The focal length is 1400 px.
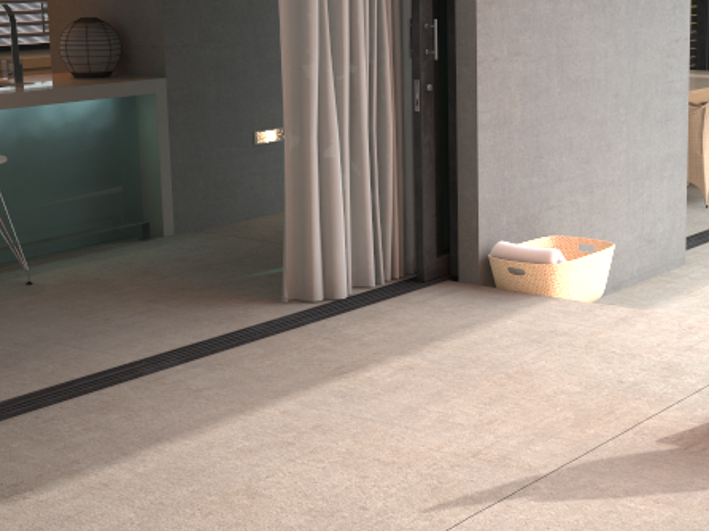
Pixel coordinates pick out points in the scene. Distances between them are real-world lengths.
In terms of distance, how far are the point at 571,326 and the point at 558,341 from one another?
0.24 m

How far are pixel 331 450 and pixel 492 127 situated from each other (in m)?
2.61

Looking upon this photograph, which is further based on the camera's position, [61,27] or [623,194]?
[61,27]

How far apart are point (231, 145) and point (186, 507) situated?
14.8 ft

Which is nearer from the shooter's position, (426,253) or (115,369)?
(115,369)

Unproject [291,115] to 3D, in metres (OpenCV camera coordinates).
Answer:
(-0.28, -0.68, 6.42)

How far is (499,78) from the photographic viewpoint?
22.3 ft

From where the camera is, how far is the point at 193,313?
642cm

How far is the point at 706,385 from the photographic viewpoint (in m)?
5.17

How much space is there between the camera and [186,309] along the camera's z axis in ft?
21.4

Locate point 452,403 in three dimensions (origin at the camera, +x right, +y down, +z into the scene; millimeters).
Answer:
(355, 497, 5084)

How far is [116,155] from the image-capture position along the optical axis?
808cm

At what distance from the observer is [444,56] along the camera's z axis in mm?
6809

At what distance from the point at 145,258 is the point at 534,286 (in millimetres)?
2185

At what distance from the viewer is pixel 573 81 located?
288 inches

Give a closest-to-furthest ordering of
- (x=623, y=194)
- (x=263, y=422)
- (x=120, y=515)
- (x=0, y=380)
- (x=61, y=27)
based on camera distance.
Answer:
(x=120, y=515) → (x=263, y=422) → (x=0, y=380) → (x=623, y=194) → (x=61, y=27)

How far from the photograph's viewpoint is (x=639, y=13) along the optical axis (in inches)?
306

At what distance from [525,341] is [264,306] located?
1306 mm

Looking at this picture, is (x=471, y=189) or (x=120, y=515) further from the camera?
(x=471, y=189)

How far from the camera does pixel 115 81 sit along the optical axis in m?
7.85

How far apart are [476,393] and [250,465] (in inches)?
40.0

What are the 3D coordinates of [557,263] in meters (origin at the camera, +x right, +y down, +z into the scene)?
(0.97, -0.01, 6.67)

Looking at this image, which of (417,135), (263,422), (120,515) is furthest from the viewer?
(417,135)
